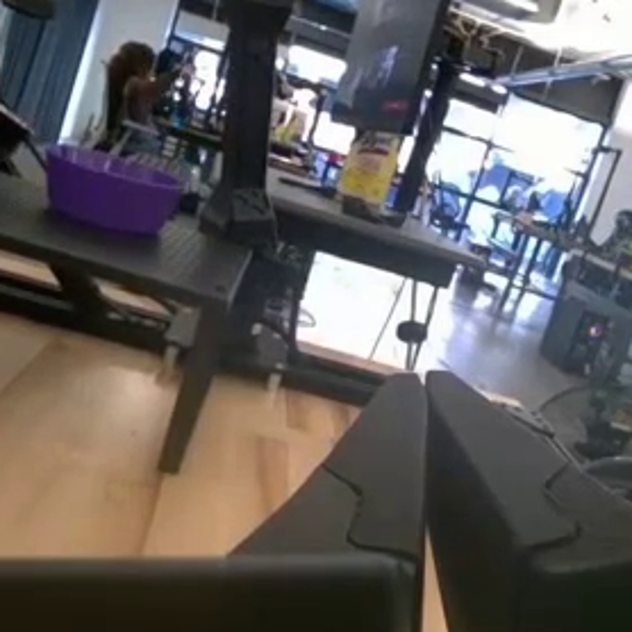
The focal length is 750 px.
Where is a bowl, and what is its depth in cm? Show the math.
Location: (112, 194)
Edges: (49, 173), (172, 213)
Size in pixels = sqrt((172 - 49)^2 + (213 - 173)^2) = 129 px
True size ≈ 9.8 cm
Depth = focal length * true size / size in pixels = 750 * 9.8 / 129 = 57.0 cm
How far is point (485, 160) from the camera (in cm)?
447.7
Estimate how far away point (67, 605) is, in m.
0.036
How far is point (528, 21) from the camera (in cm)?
453.3
